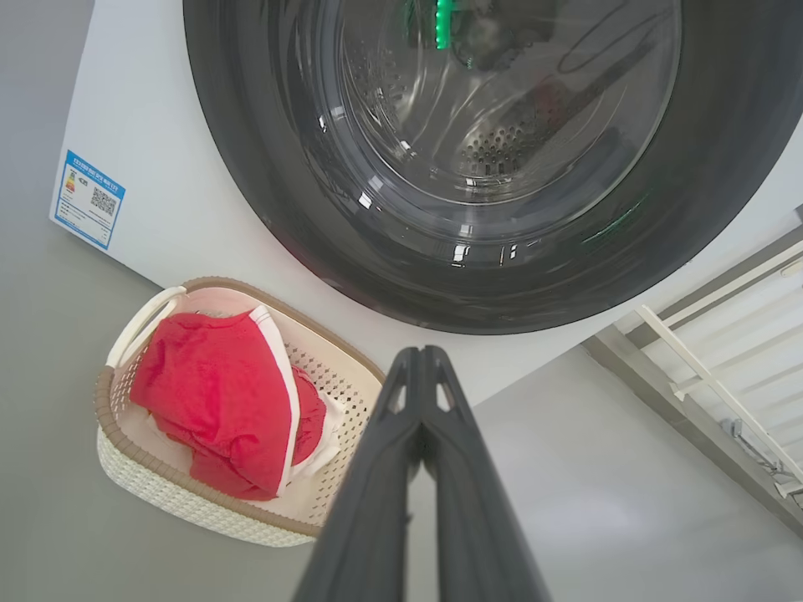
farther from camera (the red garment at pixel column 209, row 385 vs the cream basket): the red garment
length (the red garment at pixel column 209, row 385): 19.5cm
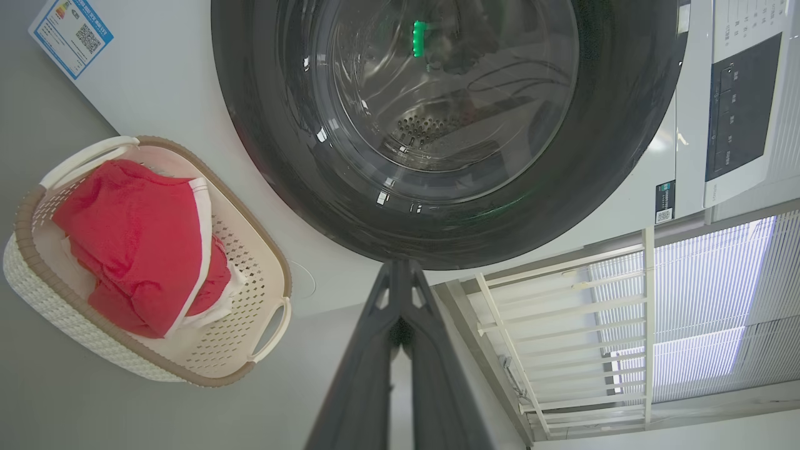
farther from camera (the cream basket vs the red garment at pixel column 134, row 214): the cream basket
